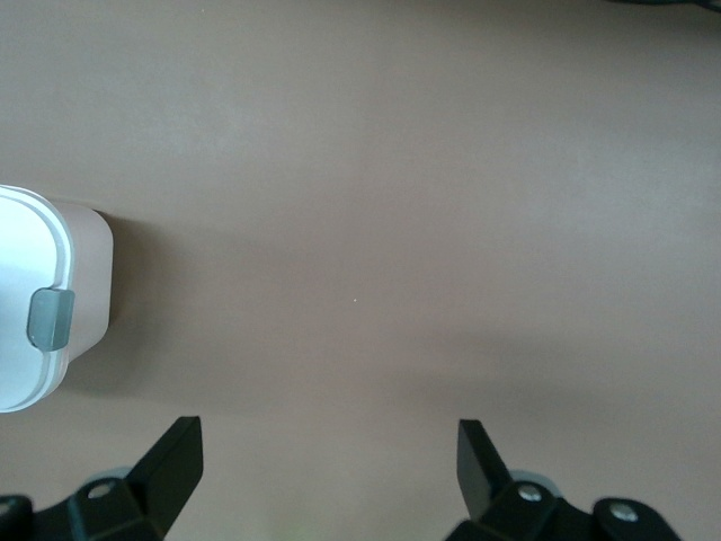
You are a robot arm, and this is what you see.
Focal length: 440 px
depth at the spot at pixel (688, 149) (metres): 0.588
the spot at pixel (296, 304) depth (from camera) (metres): 0.612
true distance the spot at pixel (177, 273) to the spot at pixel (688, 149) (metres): 0.722
